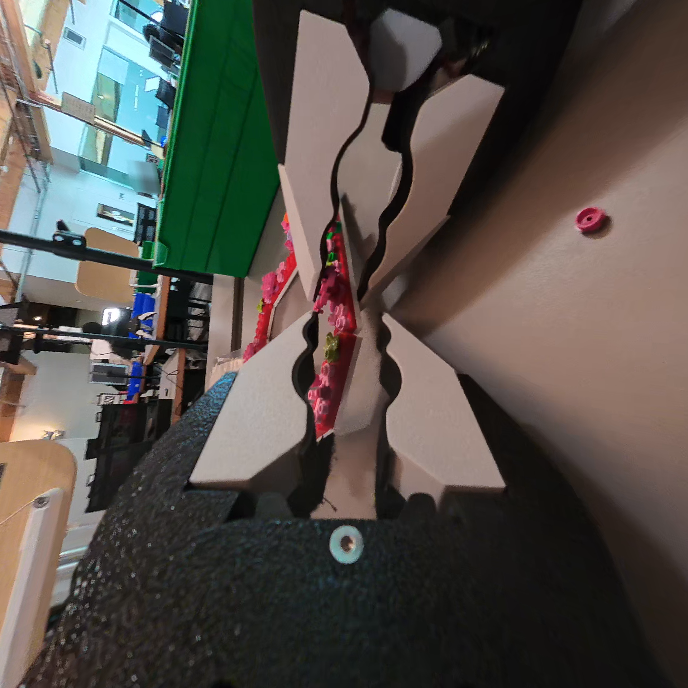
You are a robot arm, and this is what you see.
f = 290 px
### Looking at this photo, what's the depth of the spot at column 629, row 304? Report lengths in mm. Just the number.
83

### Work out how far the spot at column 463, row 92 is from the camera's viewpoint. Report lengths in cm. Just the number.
9.5

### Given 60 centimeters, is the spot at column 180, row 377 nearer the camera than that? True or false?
false

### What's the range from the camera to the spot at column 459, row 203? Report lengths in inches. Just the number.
4.5

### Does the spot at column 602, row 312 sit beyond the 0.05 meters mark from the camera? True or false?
true

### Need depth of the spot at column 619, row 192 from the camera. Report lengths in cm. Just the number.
8.8

